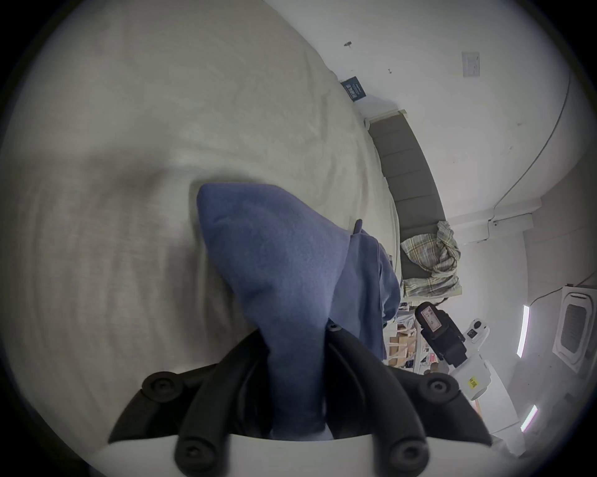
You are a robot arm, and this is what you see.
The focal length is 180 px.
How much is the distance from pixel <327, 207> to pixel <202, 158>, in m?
Approximately 0.163 m
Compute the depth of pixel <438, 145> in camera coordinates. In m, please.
Approximately 1.176 m
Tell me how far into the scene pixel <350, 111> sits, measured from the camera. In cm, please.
Approximately 57.2 cm
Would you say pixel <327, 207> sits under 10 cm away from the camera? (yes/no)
No
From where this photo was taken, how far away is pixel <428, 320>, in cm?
Approximately 20.1 cm
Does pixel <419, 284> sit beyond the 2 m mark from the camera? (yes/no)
No
